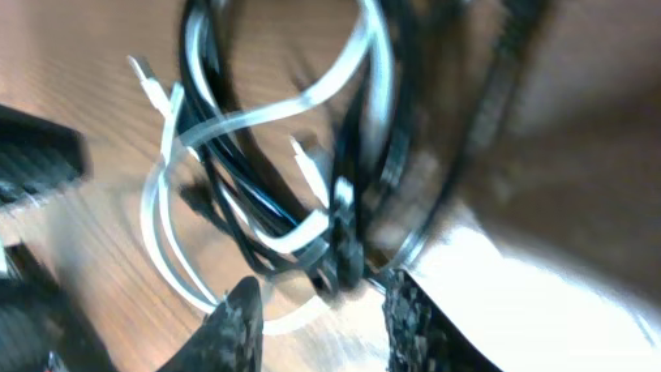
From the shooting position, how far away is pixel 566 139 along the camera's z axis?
93 mm

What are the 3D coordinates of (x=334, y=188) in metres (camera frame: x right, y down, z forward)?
(0.001, 0.001, 0.135)

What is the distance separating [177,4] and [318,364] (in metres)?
0.17

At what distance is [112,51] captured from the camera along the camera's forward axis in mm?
244

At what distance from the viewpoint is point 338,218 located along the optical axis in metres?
0.13

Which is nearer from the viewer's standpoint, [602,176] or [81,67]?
[602,176]

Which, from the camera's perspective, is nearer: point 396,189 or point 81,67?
point 396,189

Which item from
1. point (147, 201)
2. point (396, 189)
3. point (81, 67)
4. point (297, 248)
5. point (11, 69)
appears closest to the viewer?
point (396, 189)

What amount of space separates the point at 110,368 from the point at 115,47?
275 millimetres

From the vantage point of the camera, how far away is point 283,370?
7.21 inches

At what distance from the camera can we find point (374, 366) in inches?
5.74

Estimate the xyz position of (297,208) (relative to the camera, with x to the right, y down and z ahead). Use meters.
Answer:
(-0.012, 0.008, 0.157)

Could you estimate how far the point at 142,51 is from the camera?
21.8 centimetres

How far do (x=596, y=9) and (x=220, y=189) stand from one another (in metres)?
0.15

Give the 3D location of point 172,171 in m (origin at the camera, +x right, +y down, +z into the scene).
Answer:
(-0.082, -0.008, 0.217)

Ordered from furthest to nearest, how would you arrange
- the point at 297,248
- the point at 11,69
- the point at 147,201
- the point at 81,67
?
the point at 11,69
the point at 81,67
the point at 147,201
the point at 297,248

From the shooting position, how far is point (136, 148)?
0.25m

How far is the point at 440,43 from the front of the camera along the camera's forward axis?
108mm

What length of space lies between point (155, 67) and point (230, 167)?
0.272 ft

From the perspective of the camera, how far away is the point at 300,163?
0.15 metres

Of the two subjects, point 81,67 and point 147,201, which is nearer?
point 147,201

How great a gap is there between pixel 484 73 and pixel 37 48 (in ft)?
1.29
